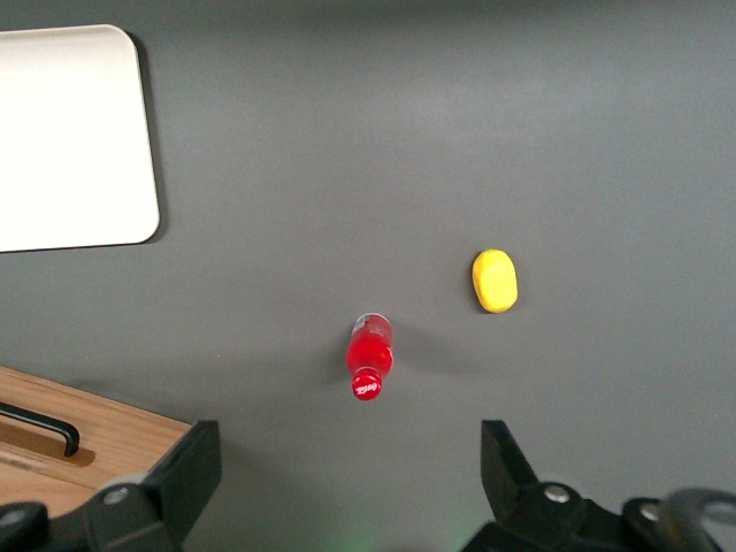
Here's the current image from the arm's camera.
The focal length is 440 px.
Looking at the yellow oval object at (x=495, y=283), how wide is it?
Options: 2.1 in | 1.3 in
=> 2.1 in
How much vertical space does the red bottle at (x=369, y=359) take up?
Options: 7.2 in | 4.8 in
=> 7.2 in
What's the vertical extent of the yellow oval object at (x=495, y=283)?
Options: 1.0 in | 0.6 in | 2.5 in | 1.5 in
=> 1.5 in
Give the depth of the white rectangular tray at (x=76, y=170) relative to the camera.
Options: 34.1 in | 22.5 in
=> 22.5 in
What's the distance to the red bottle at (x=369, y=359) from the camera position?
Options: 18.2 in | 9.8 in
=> 18.2 in
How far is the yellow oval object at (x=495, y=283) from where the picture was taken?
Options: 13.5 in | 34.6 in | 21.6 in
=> 21.6 in
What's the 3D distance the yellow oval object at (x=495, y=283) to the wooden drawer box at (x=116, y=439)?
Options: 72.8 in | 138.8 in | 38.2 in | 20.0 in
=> 20.0 in
